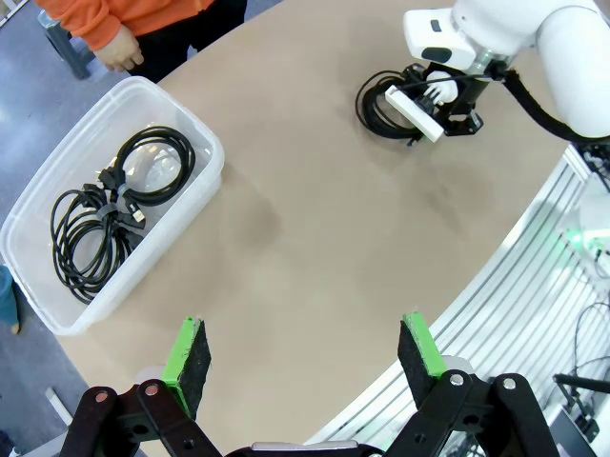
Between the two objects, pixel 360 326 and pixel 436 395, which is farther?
pixel 360 326

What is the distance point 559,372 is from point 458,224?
0.508m

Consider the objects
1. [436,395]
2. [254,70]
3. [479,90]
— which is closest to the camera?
[436,395]

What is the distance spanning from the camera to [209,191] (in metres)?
0.446

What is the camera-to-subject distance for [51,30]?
3.614ft

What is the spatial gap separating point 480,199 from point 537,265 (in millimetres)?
297

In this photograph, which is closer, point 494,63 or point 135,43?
point 494,63

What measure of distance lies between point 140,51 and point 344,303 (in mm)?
688

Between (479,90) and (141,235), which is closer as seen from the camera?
(479,90)

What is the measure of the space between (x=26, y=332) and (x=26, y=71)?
163.2 centimetres

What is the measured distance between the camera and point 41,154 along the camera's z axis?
56.72 inches

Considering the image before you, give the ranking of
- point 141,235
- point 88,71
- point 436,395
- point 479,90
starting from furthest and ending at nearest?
point 88,71 → point 141,235 → point 479,90 → point 436,395

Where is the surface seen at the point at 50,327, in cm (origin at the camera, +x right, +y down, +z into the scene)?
(-31.7, 11.7, 33.9)

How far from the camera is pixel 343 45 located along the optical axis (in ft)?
1.823

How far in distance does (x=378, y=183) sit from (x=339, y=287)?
16.7 cm

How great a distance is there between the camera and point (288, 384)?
45.7 centimetres

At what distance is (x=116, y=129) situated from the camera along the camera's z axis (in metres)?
0.452

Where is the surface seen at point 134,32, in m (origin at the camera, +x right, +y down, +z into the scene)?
(-0.371, -0.444, 0.604)

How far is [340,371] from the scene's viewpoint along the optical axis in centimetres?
46.3

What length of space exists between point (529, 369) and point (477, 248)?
37.6cm

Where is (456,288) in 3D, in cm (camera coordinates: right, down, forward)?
(23.2, 8.3, 48.9)

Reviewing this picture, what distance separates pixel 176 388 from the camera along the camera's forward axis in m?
0.098

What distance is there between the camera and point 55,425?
1.196 metres
